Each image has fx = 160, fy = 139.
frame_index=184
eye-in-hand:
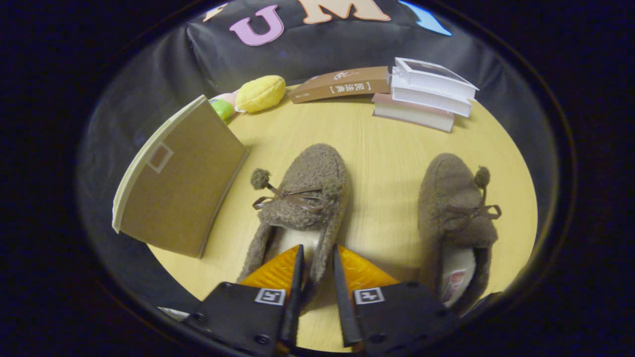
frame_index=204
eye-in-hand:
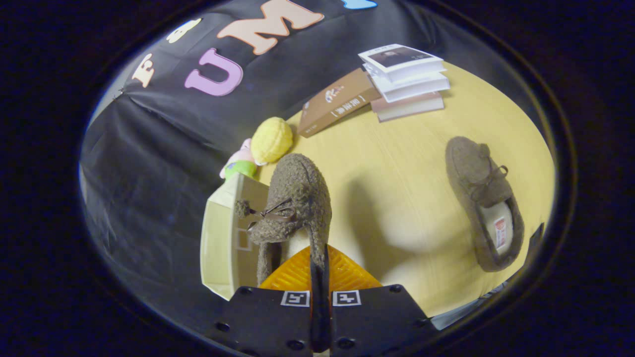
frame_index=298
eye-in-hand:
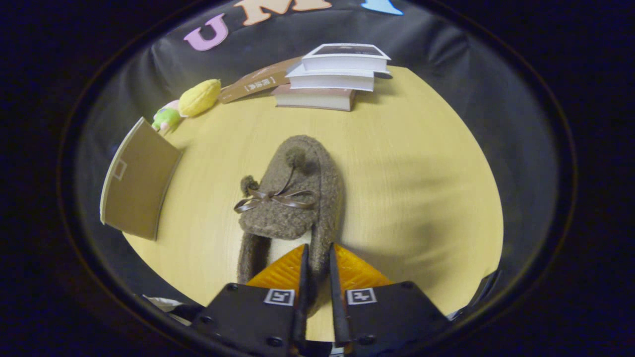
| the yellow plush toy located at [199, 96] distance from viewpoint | 32.3 centimetres |
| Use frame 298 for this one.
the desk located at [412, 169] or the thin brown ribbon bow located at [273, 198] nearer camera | the thin brown ribbon bow |
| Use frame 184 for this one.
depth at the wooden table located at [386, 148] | 23.2 centimetres |
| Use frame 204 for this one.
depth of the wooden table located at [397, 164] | 27.7 centimetres |
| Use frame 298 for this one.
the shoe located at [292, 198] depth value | 14.9 centimetres |
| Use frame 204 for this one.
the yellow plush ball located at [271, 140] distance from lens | 45.5 centimetres |
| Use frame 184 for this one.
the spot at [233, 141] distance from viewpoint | 27.9 centimetres |
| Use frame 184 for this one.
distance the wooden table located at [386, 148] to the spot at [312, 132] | 14.8 centimetres |
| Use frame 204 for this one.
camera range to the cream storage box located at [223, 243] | 34.9 centimetres |
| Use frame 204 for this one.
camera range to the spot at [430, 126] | 25.5 centimetres |
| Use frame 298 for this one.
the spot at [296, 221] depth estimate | 13.7 centimetres |
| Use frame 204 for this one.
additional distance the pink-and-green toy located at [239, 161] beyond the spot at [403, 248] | 32.2 centimetres |
